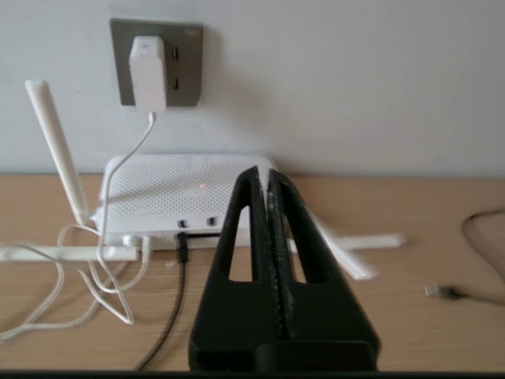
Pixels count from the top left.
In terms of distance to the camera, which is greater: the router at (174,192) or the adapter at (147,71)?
The router, by depth.

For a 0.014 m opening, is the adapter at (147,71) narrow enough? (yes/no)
No

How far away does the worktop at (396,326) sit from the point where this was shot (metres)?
It's 0.318 m away.

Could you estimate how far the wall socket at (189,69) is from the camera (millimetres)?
342 mm or so.

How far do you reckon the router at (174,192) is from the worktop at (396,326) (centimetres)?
About 25.6 cm.

